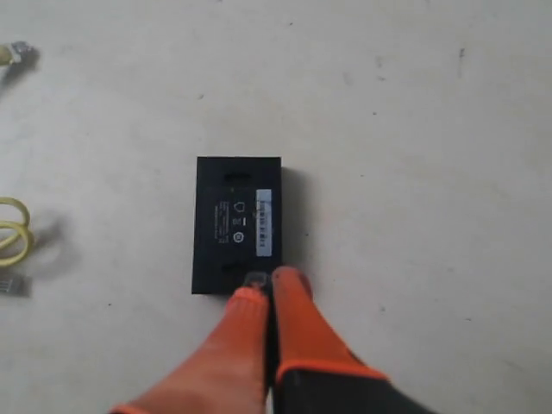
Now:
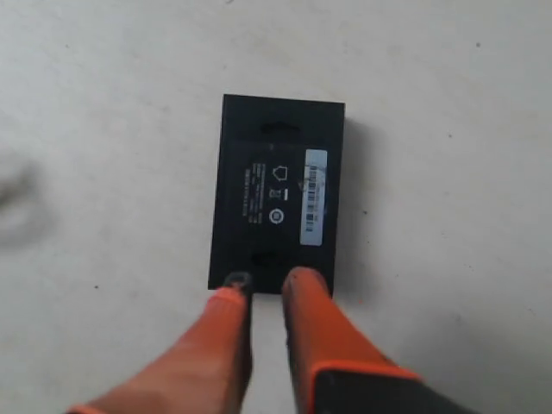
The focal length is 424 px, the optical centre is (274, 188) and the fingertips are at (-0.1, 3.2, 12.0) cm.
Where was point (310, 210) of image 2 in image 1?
[261, 231]
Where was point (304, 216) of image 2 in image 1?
[258, 236]
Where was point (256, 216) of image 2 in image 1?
[224, 238]
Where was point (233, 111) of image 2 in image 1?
[204, 168]
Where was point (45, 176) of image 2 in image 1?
[71, 225]
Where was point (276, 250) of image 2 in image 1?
[239, 261]
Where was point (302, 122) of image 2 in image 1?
[252, 171]
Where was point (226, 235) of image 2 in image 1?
[203, 252]
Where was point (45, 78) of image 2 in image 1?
[70, 154]
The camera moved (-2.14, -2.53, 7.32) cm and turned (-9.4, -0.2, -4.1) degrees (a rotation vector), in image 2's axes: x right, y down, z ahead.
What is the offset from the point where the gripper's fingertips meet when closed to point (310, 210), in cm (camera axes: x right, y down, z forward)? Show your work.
In image 1: (261, 231)
Lens distortion: small
With the camera's turn undone = (261, 231) rotated by (9.4, 0.2, 4.1) degrees = (262, 160)
Shift in y = 160 − 210 = -50 px
Pixels from centre = 160 − 188 = -28 px
Depth = (focal length × move down − pixels from centre × move ahead) / shift = (424 × (-2.53) − (-28) × 7.32) / (-50) = (-1072.72 − (-204.96)) / (-50) = -867.76 / (-50) = 17.4 cm
Right of the camera = (x − centre x) × depth / focal length = (310 − 274) × 17.4 / 424 = 1.5 cm
Down from the camera = (y − centre y) × depth / focal length = (210 − 188) × 17.4 / 424 = 0.9 cm
From the fingertips = (right, down, depth) − fingertips = (1.5, 0.9, 17.4) − (-0.1, 3.2, 12.0) = (1.6, -2.3, 5.4) cm
Would closing now pinch that exact spot? no
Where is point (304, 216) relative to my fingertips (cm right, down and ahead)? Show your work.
In image 1: (258, 236)
Lens distortion: small
With the camera's turn undone = (258, 236) rotated by (9.4, 0.2, 4.1) degrees = (259, 165)
Shift in y = 165 − 216 = -51 px
Pixels from centre = 165 − 188 = -23 px
Depth = (focal length × move down − pixels from centre × move ahead) / shift = (424 × (-2.53) − (-23) × 7.32) / (-51) = (-1072.72 − (-168.36)) / (-51) = -904.36 / (-51) = 17.7 cm
Right of the camera = (x − centre x) × depth / focal length = (304 − 274) × 17.7 / 424 = 1.3 cm
Down from the camera = (y − centre y) × depth / focal length = (216 − 188) × 17.7 / 424 = 1.2 cm
From the fingertips = (right, down, depth) − fingertips = (1.3, 1.2, 17.7) − (-0.1, 3.2, 12.0) = (1.4, -2.0, 5.7) cm
Would closing now pinch that exact spot? no
